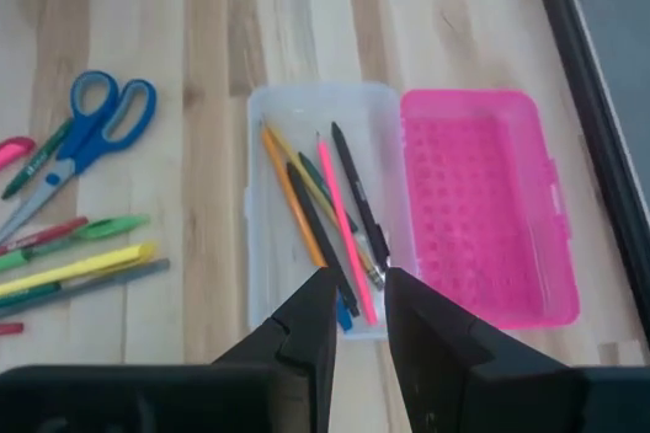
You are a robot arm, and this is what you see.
<question>Would turning the camera right swing it away from or toward the blue-handled scissors near <88, 144>?</question>
<answer>away from</answer>
<question>Would the blue-handled scissors near <88, 144> survive a crop that discards everything to the left of the gripper?</question>
<answer>no</answer>
